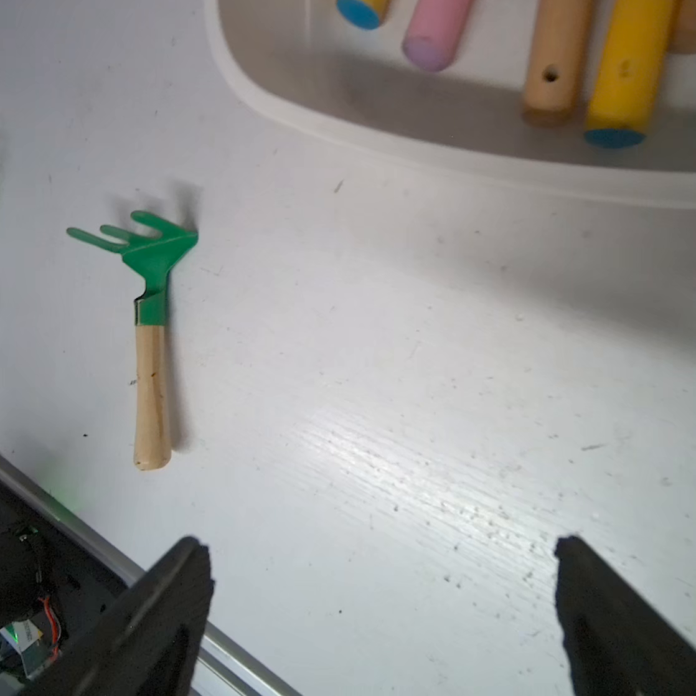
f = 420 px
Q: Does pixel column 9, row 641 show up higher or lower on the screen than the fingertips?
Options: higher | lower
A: lower
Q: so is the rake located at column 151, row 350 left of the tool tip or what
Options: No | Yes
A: Yes
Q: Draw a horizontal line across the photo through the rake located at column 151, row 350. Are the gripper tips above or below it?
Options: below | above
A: below
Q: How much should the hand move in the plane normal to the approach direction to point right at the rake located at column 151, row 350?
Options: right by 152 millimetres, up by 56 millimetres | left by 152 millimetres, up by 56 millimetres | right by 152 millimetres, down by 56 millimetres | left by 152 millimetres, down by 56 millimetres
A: left by 152 millimetres, down by 56 millimetres
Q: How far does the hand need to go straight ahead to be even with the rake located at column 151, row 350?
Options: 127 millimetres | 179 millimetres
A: 179 millimetres
